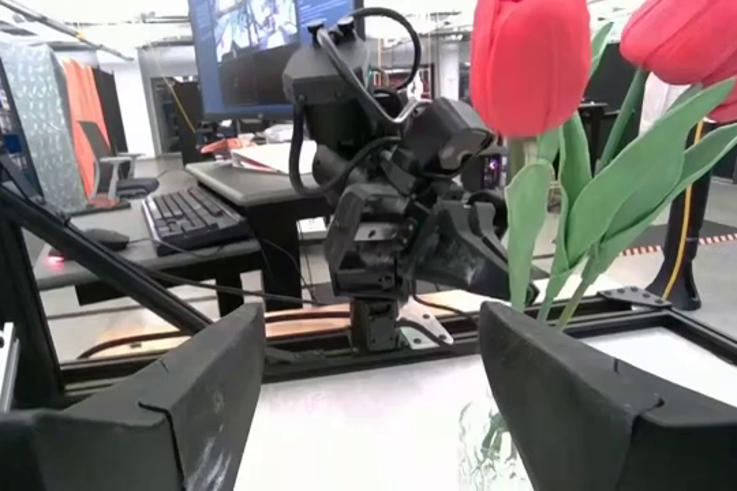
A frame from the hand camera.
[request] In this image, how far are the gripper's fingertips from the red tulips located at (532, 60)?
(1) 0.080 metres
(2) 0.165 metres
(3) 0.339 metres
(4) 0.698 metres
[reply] (1)
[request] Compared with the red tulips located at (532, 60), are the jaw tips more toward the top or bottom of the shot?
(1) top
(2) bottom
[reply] (2)
